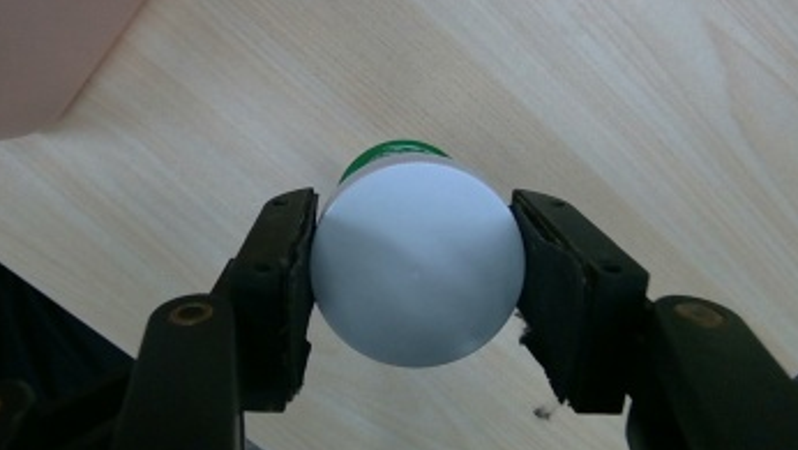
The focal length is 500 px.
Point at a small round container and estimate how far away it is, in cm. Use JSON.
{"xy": [418, 250], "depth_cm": 7.6}
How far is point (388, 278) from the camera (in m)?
0.076
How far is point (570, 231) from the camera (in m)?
0.077
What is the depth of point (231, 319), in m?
0.066
